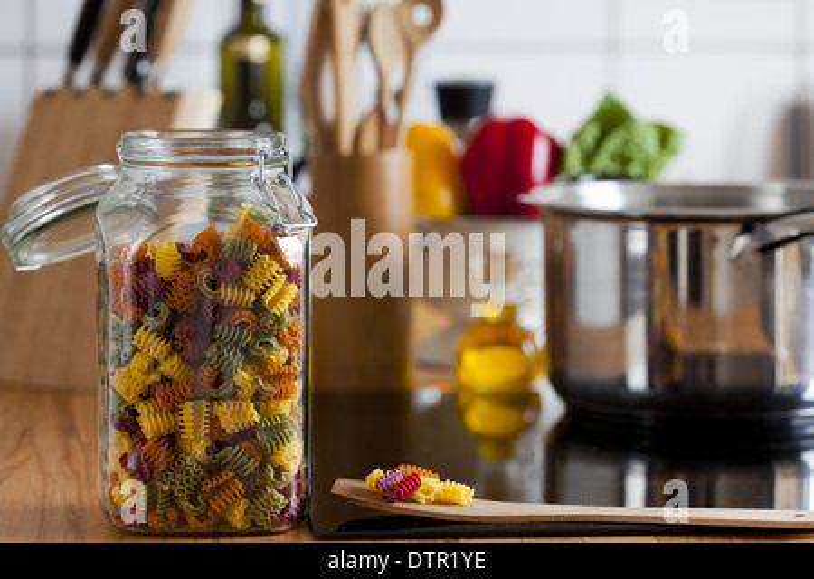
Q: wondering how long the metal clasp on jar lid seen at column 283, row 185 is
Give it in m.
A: approx. 0.060 m
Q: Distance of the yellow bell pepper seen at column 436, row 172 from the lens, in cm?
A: approx. 161.0 cm
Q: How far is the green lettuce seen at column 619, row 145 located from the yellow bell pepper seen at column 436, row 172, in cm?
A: approx. 15.8 cm
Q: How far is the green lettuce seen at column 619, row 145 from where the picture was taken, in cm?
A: approx. 157.5 cm
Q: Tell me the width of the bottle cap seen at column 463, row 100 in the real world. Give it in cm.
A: approx. 4.9 cm
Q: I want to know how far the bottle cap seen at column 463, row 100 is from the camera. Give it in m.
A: approx. 1.757 m
